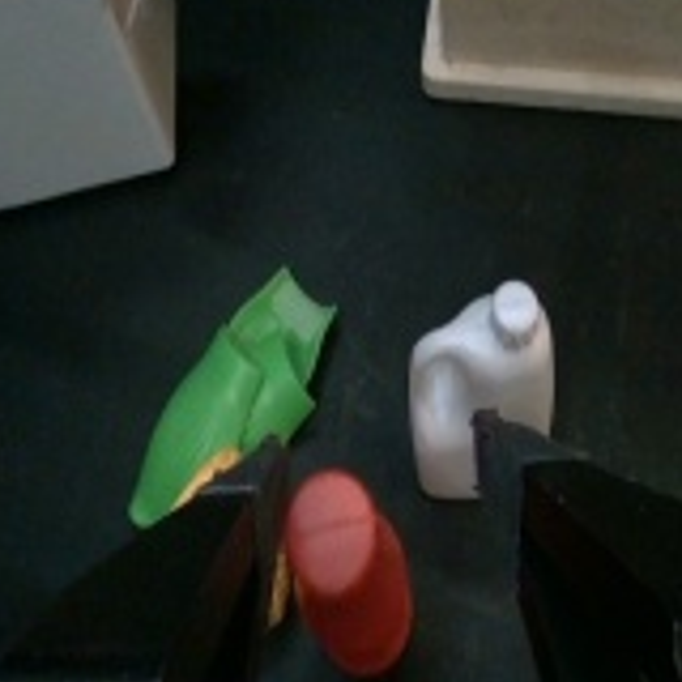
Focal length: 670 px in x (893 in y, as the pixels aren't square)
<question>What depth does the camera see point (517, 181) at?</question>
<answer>~27 cm.</answer>
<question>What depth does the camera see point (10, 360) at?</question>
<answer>~27 cm.</answer>
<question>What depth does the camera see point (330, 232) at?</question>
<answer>~27 cm.</answer>
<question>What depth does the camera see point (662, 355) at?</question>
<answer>~24 cm.</answer>
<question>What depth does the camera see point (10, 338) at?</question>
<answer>~28 cm.</answer>
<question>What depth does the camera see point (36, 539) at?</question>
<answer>~25 cm.</answer>
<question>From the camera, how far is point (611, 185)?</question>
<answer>~26 cm.</answer>
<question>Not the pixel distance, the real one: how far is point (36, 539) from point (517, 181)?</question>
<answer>~21 cm.</answer>
